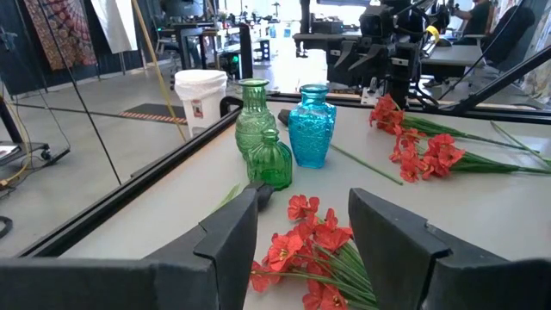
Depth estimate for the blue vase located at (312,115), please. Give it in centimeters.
It's roughly 42.0 centimeters from the lens.

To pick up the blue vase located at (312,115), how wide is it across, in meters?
I'd estimate 0.069 meters.

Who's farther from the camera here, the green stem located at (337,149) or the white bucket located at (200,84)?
The white bucket is the more distant one.

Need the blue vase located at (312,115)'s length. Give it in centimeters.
13.5 centimeters end to end.

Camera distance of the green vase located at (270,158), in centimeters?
That's 39.4 centimeters.

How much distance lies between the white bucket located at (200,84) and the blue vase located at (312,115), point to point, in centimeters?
It comes to 182.1 centimeters.

